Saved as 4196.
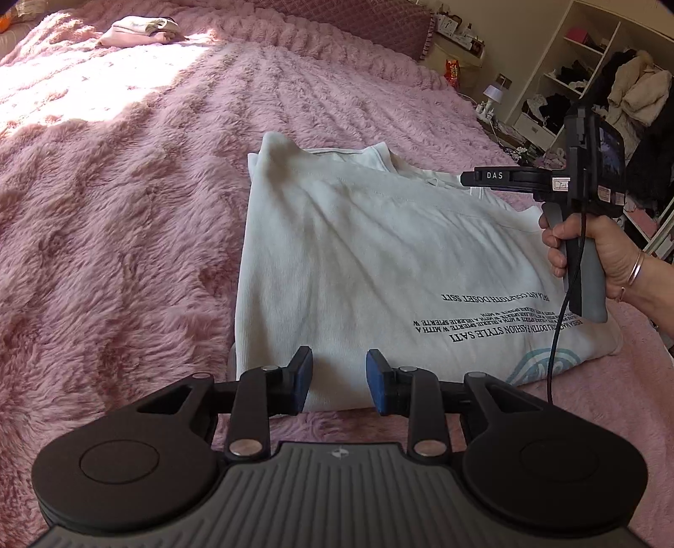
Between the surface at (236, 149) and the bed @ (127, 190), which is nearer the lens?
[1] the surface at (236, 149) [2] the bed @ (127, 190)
2

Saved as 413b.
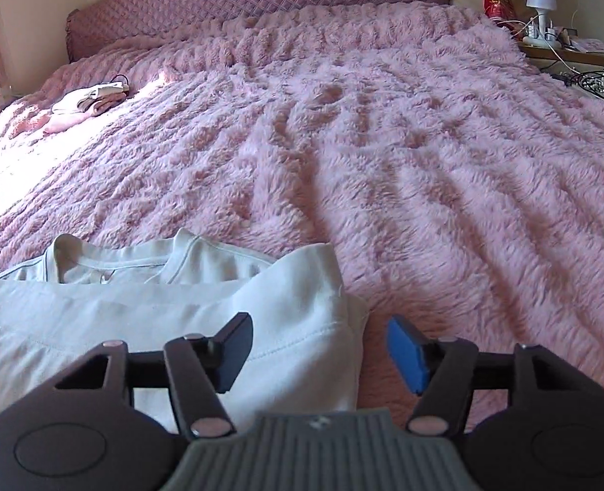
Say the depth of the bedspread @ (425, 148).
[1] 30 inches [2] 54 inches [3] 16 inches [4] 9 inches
3

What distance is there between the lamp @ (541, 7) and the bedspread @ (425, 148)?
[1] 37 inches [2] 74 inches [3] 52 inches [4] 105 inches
1

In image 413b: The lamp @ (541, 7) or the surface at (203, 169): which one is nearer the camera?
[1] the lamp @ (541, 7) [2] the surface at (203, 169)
2

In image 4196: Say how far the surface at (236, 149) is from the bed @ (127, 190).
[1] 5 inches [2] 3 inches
1

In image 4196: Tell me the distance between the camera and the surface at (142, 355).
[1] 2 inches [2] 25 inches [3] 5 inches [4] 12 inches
3

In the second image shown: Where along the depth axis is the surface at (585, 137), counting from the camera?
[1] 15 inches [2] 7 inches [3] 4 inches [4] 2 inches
1

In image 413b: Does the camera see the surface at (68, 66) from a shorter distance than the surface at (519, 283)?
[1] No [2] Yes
1

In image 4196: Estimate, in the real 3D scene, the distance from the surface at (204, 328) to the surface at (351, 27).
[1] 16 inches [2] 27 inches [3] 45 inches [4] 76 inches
4

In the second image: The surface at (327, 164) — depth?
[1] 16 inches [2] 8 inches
1

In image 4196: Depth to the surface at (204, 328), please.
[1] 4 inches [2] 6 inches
2

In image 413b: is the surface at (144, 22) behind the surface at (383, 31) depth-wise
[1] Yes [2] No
1

